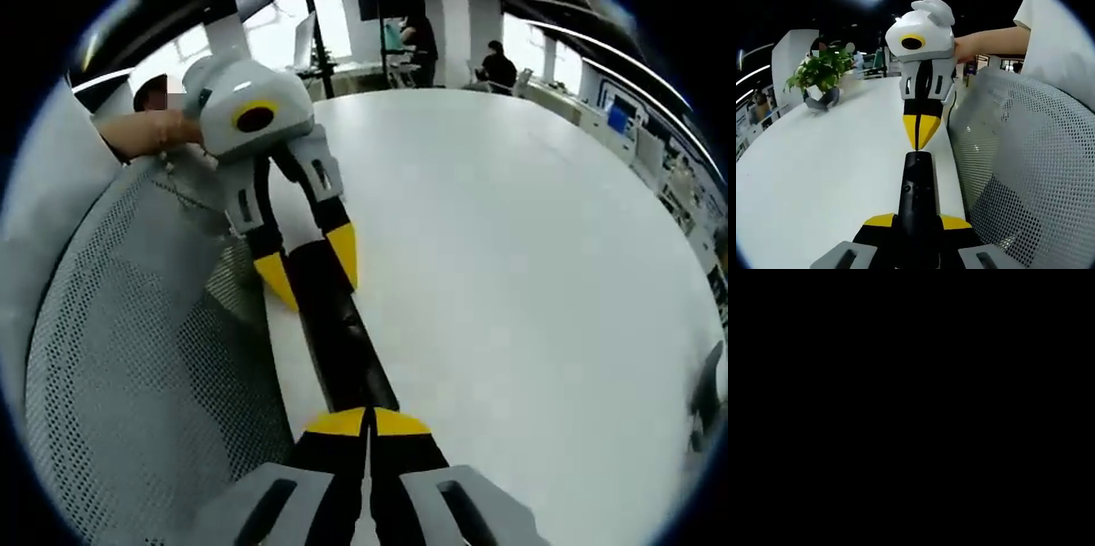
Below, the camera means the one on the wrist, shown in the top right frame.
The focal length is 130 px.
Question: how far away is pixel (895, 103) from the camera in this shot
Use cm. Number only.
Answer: 44.7

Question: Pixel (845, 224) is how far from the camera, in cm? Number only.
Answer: 10.1

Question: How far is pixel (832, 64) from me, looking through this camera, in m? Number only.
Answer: 0.431

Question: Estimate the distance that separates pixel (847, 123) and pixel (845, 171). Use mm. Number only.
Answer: 188

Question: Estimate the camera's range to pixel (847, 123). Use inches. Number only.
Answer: 12.6

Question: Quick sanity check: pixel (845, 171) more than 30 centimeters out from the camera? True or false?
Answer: False.

